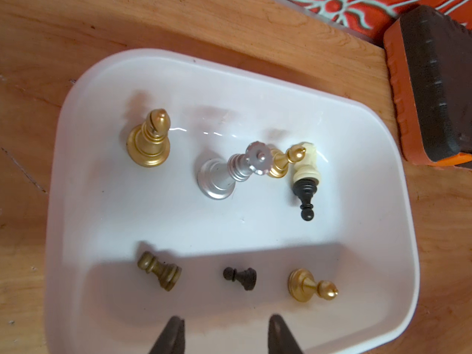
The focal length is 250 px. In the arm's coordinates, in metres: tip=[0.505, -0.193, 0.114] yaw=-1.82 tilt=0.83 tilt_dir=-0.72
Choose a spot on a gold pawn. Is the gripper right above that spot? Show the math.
Gold pawn: at (313, 287)
Going straight down, the gripper lands at: (167, 295)
Error right in the picture: about 0.114 m
Error up in the picture: about 0.000 m
Picture right, in the arm's axes = (cos(yaw), sin(yaw)) = (cos(-1.82), sin(-1.82)) = (-0.247, -0.969)
Picture up, in the arm's axes = (-sin(yaw), cos(yaw)) = (0.969, -0.247)
Move = error right * picture right + error up * picture up = 0.114 * (-0.247, -0.969) + 0.000 * (0.969, -0.247) = (-0.028, -0.110) m
New position = tip + move = (0.505, -0.193) + (-0.028, -0.110) = (0.477, -0.303) m
Length of the move = sqrt((-0.028)^2 + (-0.110)^2) = 0.114 m
Lined up (within 0.02 m)? 0.114 >= 0.02, so no
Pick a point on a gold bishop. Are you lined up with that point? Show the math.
Gold bishop: at (148, 139)
Going straight down, the gripper lands at: (167, 295)
Error right in the picture: about -0.025 m
Error up in the picture: about 0.087 m
Picture right, in the arm's axes = (cos(yaw), sin(yaw)) = (cos(-1.82), sin(-1.82)) = (-0.247, -0.969)
Picture up, in the arm's axes = (-sin(yaw), cos(yaw)) = (0.969, -0.247)
Move = error right * picture right + error up * picture up = -0.025 * (-0.247, -0.969) + 0.087 * (0.969, -0.247) = (0.090, 0.003) m
New position = tip + move = (0.505, -0.193) + (0.090, 0.003) = (0.595, -0.190) m
Length of the move = sqrt(0.090^2 + 0.003^2) = 0.090 m
Lined up (within 0.02 m)? 0.090 >= 0.02, so no
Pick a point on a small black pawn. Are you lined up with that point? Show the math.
Small black pawn: at (240, 277)
Going straight down, the gripper lands at: (167, 295)
Error right in the picture: about 0.051 m
Error up in the picture: about 0.009 m
Picture right, in the arm's axes = (cos(yaw), sin(yaw)) = (cos(-1.82), sin(-1.82)) = (-0.247, -0.969)
Picture up, in the arm's axes = (-sin(yaw), cos(yaw)) = (0.969, -0.247)
Move = error right * picture right + error up * picture up = 0.051 * (-0.247, -0.969) + 0.009 * (0.969, -0.247) = (-0.004, -0.052) m
New position = tip + move = (0.505, -0.193) + (-0.004, -0.052) = (0.501, -0.245) m
Length of the move = sqrt((-0.004)^2 + (-0.052)^2) = 0.052 m
Lined up (within 0.02 m)? 0.052 >= 0.02, so no
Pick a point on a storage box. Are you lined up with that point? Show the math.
Storage box: at (249, 232)
Going straight down, the gripper lands at: (167, 295)
Error right in the picture: about 0.065 m
Error up in the picture: about 0.041 m
Picture right, in the arm's axes = (cos(yaw), sin(yaw)) = (cos(-1.82), sin(-1.82)) = (-0.247, -0.969)
Picture up, in the arm's axes = (-sin(yaw), cos(yaw)) = (0.969, -0.247)
Move = error right * picture right + error up * picture up = 0.065 * (-0.247, -0.969) + 0.041 * (0.969, -0.247) = (0.024, -0.073) m
New position = tip + move = (0.505, -0.193) + (0.024, -0.073) = (0.529, -0.266) m
Length of the move = sqrt(0.024^2 + (-0.073)^2) = 0.077 m
Lined up (within 0.02 m)? 0.077 >= 0.02, so no
